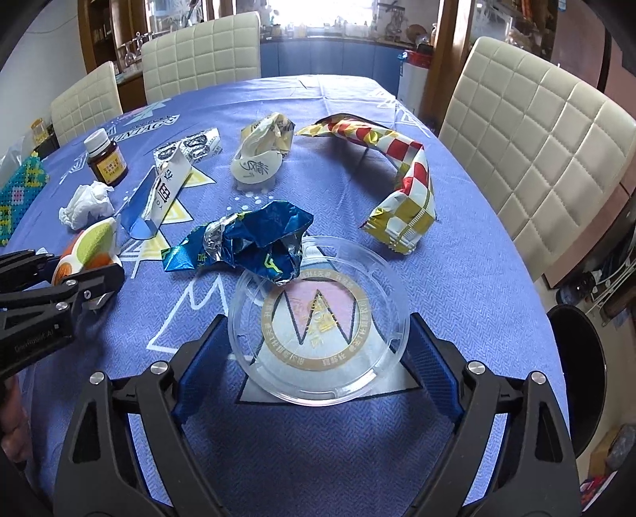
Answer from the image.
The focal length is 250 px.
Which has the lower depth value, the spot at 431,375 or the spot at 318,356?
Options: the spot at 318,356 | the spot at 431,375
the spot at 431,375
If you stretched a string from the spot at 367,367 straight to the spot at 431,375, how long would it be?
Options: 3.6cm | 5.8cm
3.6cm
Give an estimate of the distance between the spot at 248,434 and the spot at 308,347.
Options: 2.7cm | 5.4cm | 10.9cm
5.4cm
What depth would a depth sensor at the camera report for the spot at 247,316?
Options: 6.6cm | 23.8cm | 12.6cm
12.6cm
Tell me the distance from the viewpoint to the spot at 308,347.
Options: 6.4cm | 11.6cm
11.6cm
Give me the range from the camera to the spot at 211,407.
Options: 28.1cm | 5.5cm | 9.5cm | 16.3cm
9.5cm
